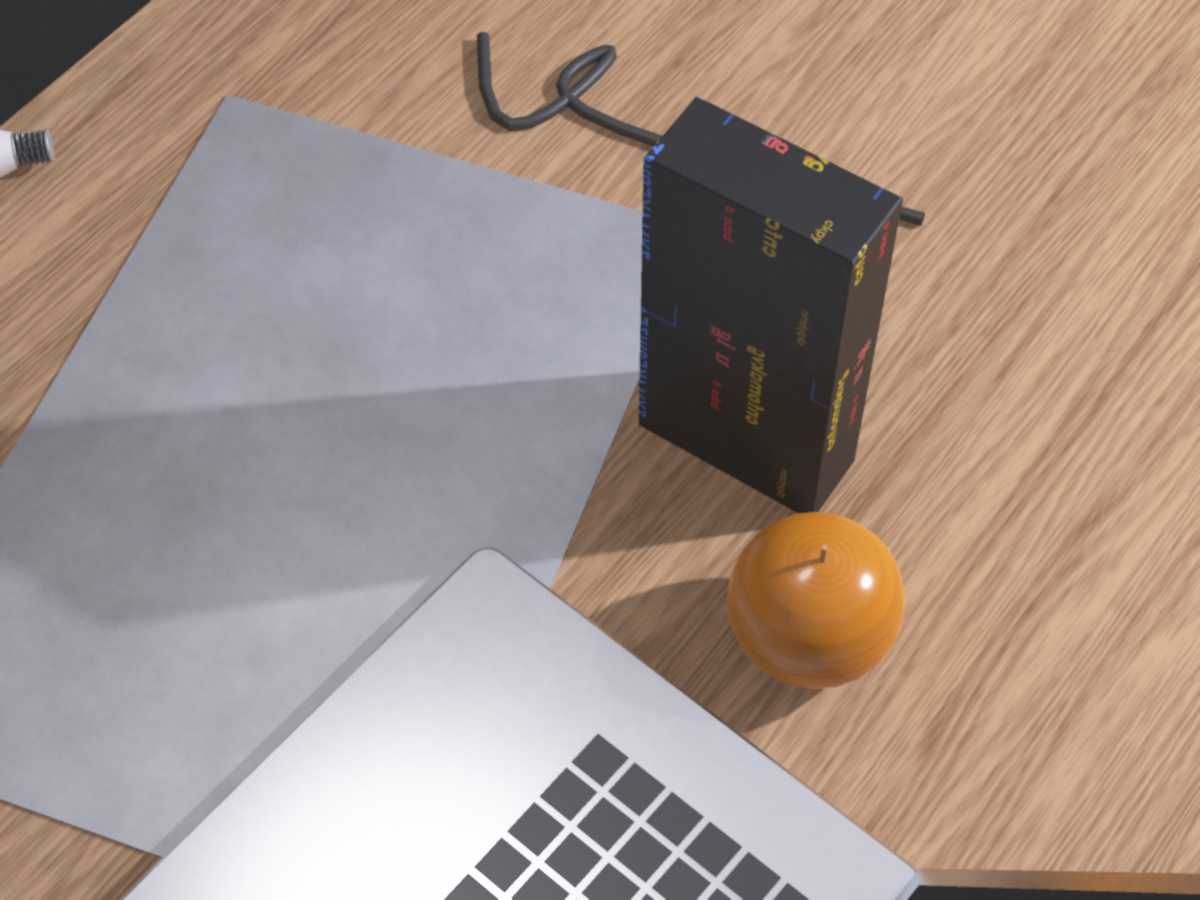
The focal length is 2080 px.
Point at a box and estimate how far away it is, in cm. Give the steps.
Location: (759, 303)
Edges: (641, 285), (878, 329)
Apparent size = √((878 − 641)² + (329 − 285)²) = 241 px
True size ≈ 9.6 cm
Distance = focal length × true size / apparent size = 2080 × 9.6 / 241 = 82.9 cm
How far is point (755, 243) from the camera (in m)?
0.76
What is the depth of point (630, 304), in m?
0.95
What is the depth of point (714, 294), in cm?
80.5
